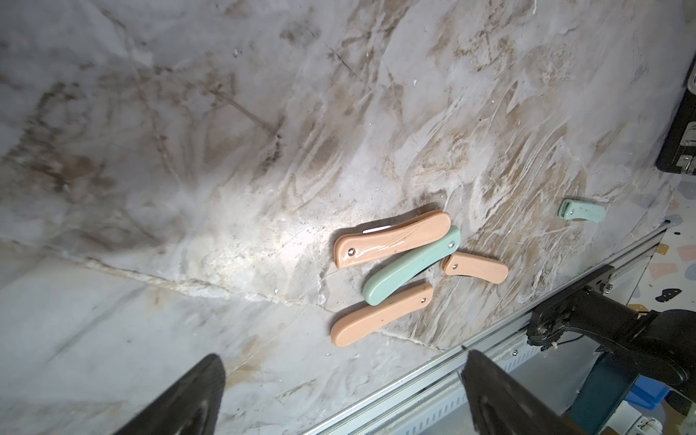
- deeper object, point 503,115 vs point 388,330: point 388,330
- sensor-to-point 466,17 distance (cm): 15
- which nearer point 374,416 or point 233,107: point 233,107
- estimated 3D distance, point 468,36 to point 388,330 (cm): 22
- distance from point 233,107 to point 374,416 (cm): 31
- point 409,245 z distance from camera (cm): 19
